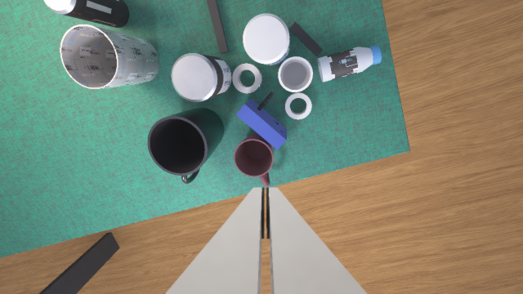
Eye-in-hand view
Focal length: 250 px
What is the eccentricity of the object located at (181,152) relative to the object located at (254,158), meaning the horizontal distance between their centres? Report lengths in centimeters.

12.0

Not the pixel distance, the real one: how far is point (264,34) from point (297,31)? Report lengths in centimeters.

12.7

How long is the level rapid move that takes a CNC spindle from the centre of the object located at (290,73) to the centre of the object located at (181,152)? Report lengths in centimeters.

21.5

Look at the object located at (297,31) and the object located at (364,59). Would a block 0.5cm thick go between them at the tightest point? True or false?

true

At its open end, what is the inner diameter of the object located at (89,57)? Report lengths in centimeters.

8.7

